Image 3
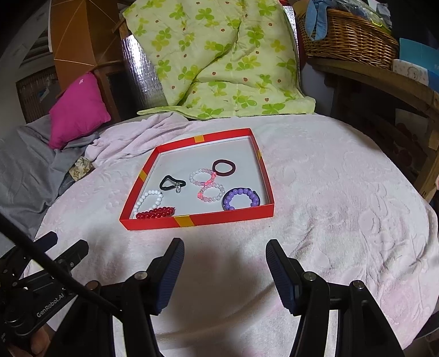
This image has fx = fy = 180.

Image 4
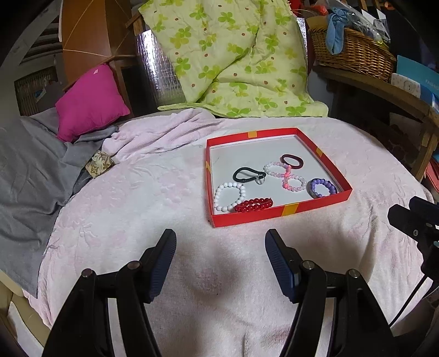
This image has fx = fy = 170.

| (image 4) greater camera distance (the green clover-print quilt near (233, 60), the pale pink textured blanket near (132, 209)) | green clover-print quilt |
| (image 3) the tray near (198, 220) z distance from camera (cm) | 26.0 |
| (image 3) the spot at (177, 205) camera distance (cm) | 31.2 |
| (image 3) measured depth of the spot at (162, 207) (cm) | 31.5 |
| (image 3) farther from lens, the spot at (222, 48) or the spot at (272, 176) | spot at (222, 48) |
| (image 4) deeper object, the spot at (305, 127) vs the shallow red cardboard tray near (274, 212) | spot at (305, 127) |
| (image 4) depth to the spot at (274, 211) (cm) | 25.1 |
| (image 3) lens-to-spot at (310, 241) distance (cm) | 21.2 |
